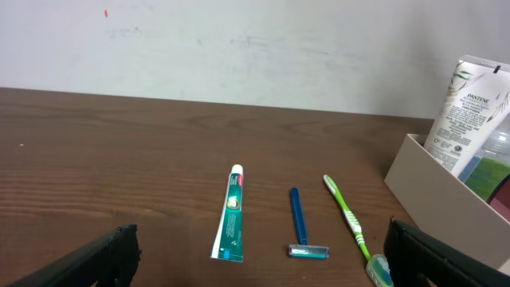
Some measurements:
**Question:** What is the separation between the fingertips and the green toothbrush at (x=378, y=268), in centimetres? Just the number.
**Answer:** 23.0

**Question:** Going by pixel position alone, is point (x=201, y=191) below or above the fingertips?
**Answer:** above

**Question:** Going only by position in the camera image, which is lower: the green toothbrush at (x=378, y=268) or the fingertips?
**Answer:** the green toothbrush at (x=378, y=268)

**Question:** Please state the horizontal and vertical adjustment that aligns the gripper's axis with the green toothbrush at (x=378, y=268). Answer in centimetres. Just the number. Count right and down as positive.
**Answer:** 12.5, 15.9

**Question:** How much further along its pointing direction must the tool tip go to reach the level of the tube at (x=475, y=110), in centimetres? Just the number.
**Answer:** 21.5

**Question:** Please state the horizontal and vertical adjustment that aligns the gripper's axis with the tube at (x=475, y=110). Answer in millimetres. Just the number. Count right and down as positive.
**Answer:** 254, 24

